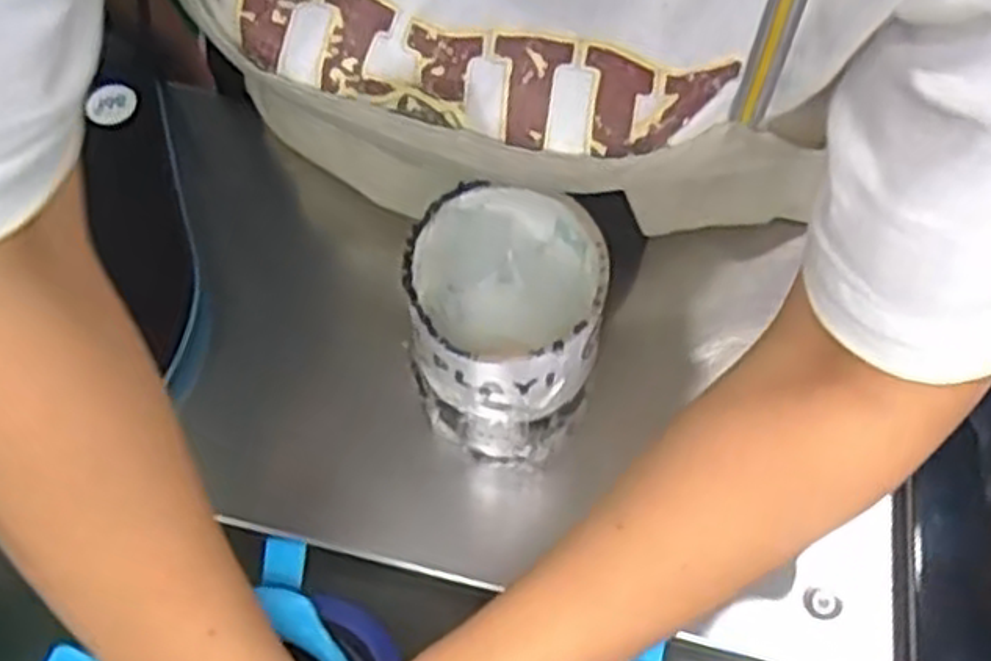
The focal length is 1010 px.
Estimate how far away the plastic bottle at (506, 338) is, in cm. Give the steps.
Edge pixels: (505, 185), (505, 462)
Actual span ≈ 12.4 cm
Span in pixels = 462 − 185 = 277 px
Depth = focal length × actual span / span in pixels = 1010 × 12.4 / 277 = 45.2 cm
